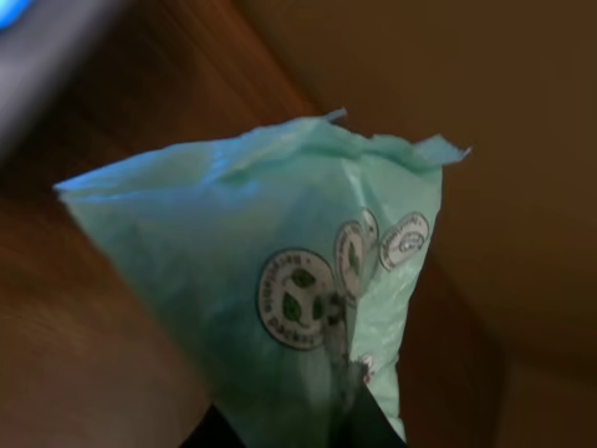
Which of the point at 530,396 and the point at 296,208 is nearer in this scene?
the point at 296,208

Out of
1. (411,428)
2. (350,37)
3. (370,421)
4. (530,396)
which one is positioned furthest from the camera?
(530,396)

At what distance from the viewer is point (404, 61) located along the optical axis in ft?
0.712

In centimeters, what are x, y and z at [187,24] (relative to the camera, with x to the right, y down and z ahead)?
(-5.3, -9.5, 19.0)

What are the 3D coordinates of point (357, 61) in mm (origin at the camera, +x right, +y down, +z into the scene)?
(34, -93, 229)

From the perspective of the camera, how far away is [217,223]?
6.6cm

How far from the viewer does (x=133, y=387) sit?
0.574 ft

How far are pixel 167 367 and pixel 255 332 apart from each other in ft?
0.470

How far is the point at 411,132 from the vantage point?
0.261 metres

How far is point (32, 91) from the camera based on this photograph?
0.142 m

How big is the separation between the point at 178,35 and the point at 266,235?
0.157m

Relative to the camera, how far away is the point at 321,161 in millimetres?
82

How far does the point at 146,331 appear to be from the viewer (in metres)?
0.179

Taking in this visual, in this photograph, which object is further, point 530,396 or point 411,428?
point 530,396

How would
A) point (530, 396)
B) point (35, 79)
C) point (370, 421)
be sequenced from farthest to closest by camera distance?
point (530, 396), point (35, 79), point (370, 421)

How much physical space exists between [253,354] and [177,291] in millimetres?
15

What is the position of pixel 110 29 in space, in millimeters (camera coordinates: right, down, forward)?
(-77, -79, 163)

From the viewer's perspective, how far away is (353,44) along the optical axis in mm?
220

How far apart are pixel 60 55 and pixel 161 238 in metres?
0.127

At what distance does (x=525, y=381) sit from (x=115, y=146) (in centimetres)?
65.4

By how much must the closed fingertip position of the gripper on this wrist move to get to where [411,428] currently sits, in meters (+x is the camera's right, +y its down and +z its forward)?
(0.109, 0.162, 0.292)

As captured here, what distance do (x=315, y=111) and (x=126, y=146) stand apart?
13.1 centimetres

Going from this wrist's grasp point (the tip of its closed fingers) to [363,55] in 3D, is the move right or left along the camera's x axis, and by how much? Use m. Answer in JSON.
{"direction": "right", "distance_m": 0.037}

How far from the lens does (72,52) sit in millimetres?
152

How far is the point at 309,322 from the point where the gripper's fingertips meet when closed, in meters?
0.033

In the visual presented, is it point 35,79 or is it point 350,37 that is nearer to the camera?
point 35,79

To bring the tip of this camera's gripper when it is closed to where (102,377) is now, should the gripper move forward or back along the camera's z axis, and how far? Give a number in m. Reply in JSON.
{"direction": "forward", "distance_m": 0.070}
